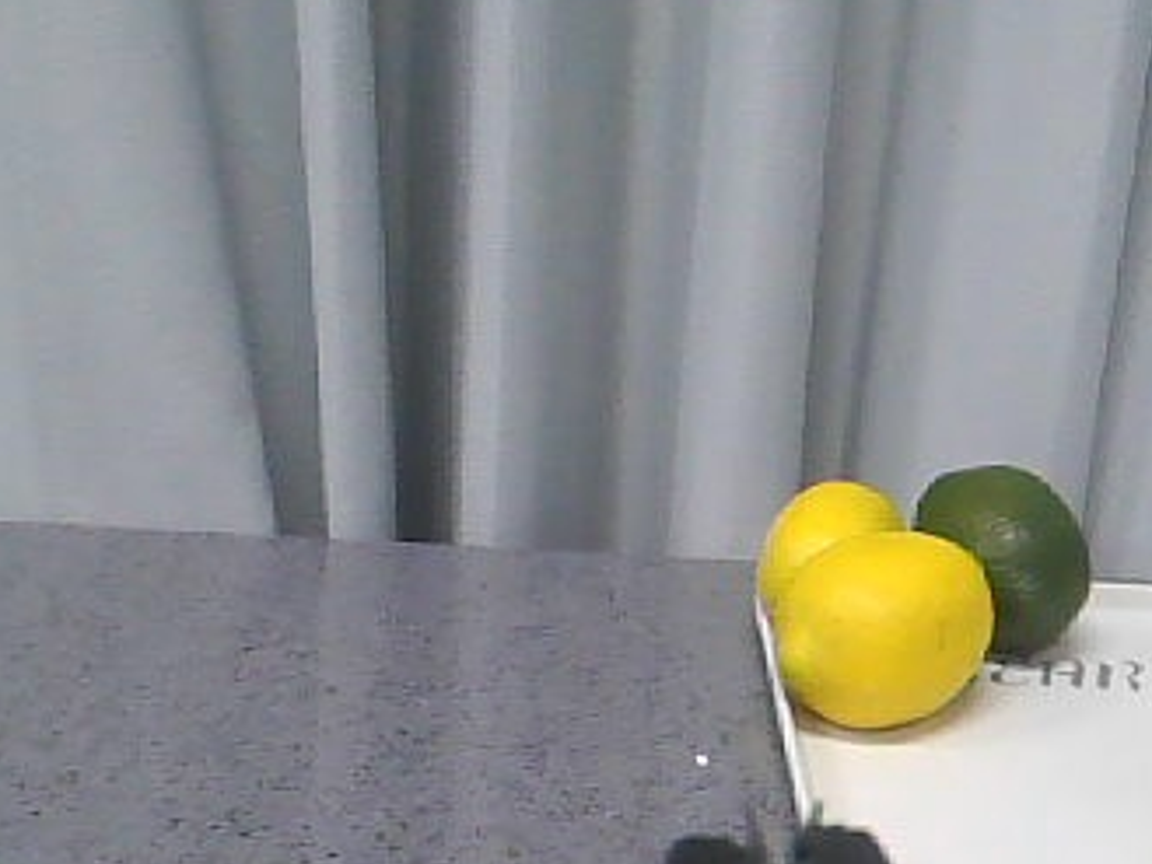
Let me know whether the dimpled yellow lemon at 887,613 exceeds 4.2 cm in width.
Yes
